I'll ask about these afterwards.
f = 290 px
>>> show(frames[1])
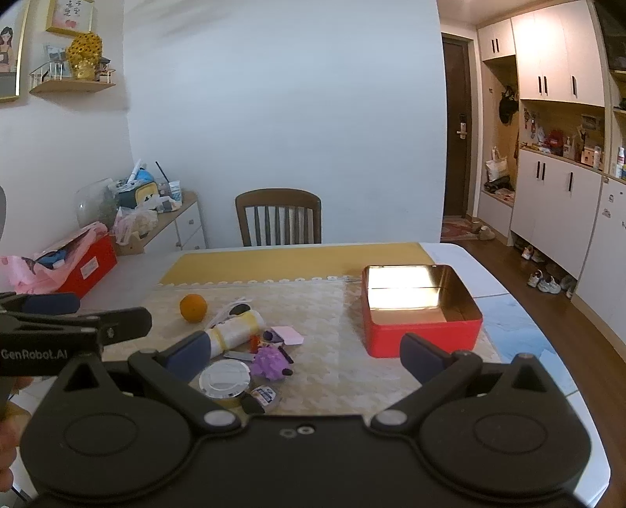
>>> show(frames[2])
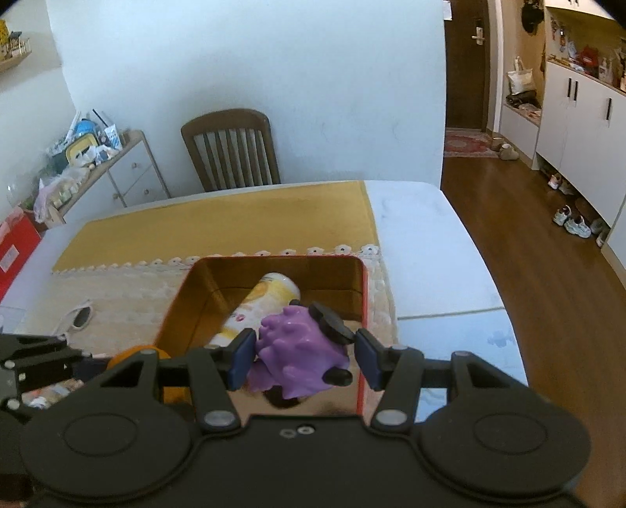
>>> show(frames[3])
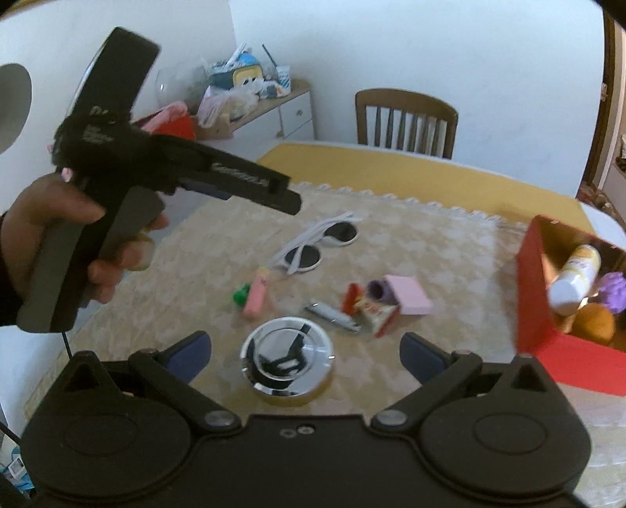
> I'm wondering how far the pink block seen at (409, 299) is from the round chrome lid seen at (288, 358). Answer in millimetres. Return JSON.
{"result_mm": 122}
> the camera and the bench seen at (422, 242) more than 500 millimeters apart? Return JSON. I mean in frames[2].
{"result": false}
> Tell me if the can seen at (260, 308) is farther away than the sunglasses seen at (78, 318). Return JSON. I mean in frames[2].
{"result": false}
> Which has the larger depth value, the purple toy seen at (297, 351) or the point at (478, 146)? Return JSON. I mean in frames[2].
{"result": "point at (478, 146)"}
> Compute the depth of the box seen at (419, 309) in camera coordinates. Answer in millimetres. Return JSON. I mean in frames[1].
{"result_mm": 535}
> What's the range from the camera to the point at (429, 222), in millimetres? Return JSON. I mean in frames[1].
{"result_mm": 1479}
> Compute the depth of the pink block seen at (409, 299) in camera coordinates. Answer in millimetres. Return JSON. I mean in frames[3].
{"result_mm": 257}
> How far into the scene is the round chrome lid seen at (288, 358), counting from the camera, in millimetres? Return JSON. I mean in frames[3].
{"result_mm": 228}
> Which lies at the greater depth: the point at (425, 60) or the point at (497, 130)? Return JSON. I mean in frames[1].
{"result": "point at (497, 130)"}
